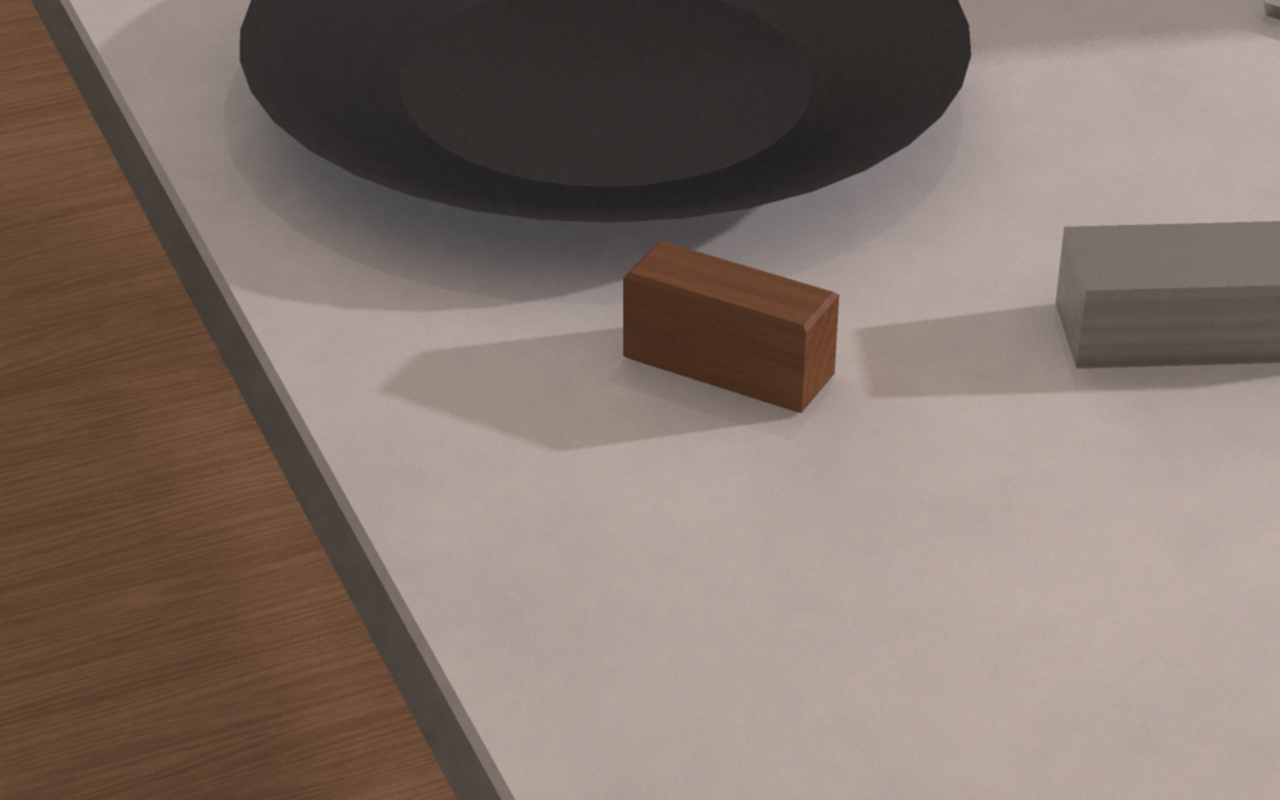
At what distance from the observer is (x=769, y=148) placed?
2.532 ft

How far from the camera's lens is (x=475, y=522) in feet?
2.10

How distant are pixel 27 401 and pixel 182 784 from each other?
17.02 inches

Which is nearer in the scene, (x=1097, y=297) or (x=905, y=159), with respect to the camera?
(x=1097, y=297)

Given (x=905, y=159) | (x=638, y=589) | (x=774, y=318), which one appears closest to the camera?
(x=638, y=589)

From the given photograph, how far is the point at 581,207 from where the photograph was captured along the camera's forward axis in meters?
0.72

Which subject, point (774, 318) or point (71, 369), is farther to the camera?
point (71, 369)

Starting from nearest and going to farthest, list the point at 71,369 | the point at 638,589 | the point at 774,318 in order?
the point at 638,589, the point at 774,318, the point at 71,369

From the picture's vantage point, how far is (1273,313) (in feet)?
2.25

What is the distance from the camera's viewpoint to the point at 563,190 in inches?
29.46

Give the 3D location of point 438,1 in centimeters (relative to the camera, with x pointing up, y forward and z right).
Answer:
(12.2, 83.8, -6.2)

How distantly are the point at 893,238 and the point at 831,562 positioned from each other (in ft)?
0.46

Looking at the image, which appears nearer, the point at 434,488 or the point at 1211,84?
the point at 434,488

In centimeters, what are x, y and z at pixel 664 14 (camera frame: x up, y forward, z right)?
(11.8, 83.7, 0.8)

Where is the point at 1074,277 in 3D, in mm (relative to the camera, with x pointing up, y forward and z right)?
(31, 692, 110)

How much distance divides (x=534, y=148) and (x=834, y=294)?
0.437 feet

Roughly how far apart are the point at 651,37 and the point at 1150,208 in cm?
16.4

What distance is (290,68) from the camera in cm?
78.3

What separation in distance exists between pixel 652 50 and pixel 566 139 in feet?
0.19

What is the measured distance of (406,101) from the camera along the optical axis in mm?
793

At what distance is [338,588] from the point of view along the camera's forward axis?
72.05 inches

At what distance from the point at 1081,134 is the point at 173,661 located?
110.0 cm

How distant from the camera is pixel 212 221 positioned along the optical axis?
2.452 ft
